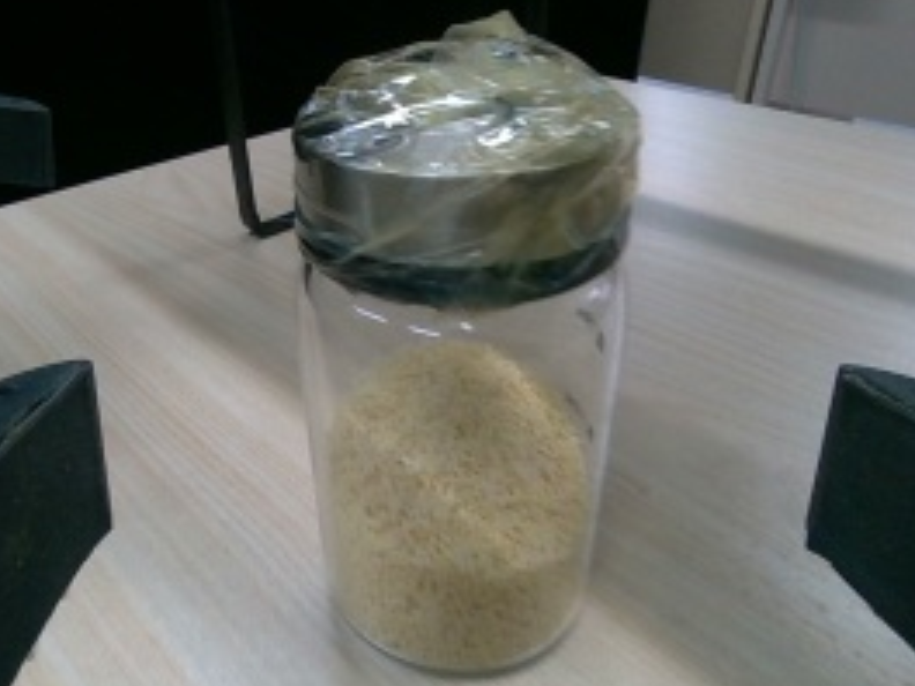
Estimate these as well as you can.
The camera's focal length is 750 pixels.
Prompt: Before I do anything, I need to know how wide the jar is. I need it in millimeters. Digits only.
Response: 54

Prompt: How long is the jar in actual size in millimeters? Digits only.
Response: 120

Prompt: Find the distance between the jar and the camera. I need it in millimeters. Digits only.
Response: 104

